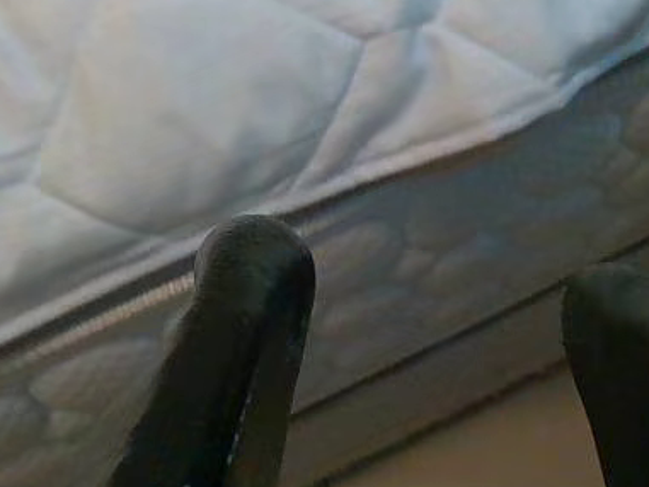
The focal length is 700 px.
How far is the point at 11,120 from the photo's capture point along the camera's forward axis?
0.951 ft

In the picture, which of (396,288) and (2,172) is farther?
(396,288)

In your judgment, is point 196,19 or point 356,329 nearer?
point 196,19

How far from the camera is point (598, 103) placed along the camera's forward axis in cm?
34.3

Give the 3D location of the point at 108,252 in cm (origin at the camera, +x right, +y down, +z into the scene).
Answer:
(-9.4, 0.4, 30.9)

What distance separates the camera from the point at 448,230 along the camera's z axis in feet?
1.255

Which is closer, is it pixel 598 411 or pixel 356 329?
pixel 598 411

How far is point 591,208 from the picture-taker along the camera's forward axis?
1.408 ft

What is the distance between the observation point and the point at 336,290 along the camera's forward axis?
389 mm

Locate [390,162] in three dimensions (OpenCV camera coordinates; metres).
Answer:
(0.030, -0.036, 0.314)

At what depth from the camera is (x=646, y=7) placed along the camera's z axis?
303 mm

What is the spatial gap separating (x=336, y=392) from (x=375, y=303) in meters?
0.135

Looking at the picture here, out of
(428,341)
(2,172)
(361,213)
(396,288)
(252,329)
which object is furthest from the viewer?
(428,341)

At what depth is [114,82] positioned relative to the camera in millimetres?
290

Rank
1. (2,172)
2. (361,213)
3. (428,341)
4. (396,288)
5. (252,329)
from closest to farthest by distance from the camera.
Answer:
(252,329), (2,172), (361,213), (396,288), (428,341)

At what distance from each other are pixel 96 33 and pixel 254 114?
7.4cm

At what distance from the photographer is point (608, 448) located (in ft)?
0.287

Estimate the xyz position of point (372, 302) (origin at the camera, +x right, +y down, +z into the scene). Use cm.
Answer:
(2.9, 3.6, 41.7)

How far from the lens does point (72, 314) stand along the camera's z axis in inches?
12.83

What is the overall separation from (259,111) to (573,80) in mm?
138

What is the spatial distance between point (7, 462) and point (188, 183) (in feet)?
0.676

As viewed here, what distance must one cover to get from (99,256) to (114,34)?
9.4cm

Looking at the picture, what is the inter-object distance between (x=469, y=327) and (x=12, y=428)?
311 millimetres
